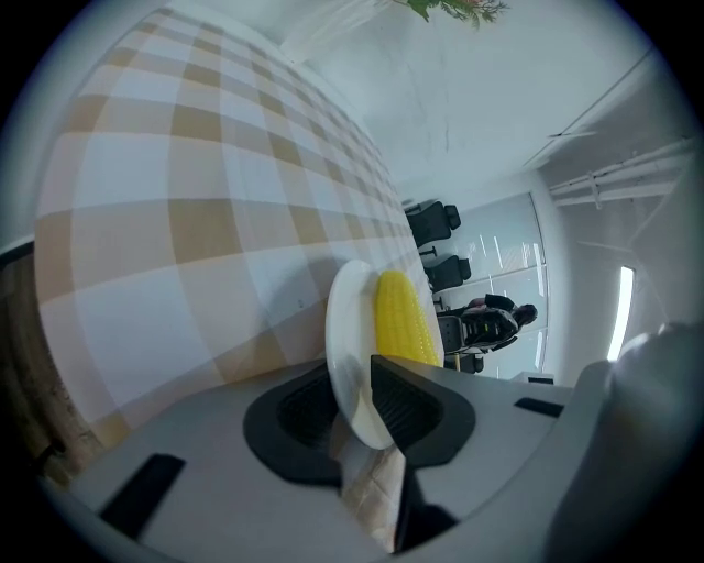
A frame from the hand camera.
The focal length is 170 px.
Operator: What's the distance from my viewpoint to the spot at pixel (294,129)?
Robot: ~0.125 metres
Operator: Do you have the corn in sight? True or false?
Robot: true
